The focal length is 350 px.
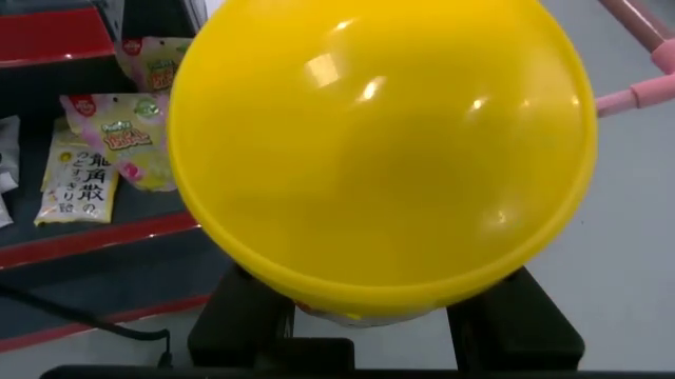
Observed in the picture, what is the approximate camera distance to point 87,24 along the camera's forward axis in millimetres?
332

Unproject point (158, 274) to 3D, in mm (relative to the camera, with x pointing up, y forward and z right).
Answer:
(-248, 1010, -491)

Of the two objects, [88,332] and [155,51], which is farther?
[88,332]

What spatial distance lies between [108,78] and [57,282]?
2.079ft

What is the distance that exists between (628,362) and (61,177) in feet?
4.866

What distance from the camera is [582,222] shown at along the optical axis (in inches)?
47.95

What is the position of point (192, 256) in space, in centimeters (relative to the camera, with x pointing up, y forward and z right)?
(-19.9, 102.4, -40.0)

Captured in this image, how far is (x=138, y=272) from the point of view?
3.286 ft

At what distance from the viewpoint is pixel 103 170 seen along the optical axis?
69.4 cm

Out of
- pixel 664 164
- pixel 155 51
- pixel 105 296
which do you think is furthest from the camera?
pixel 664 164

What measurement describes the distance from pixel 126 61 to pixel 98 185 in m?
0.241

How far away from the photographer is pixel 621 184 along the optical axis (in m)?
1.289

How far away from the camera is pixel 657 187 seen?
4.223ft

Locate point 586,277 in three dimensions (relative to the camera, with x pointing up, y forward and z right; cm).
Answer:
(-28.9, 111.9, 82.6)

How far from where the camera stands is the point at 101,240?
68.4 cm

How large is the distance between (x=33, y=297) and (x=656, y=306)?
6.002 ft

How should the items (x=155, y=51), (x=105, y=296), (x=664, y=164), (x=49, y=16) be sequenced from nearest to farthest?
(x=49, y=16)
(x=155, y=51)
(x=105, y=296)
(x=664, y=164)

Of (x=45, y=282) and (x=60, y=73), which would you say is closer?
(x=60, y=73)

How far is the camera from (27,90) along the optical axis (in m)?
0.710

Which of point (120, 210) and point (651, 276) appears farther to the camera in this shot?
point (651, 276)

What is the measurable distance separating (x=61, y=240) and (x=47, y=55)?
1.525 ft

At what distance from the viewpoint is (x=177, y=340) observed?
1019mm

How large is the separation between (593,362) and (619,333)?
137 mm
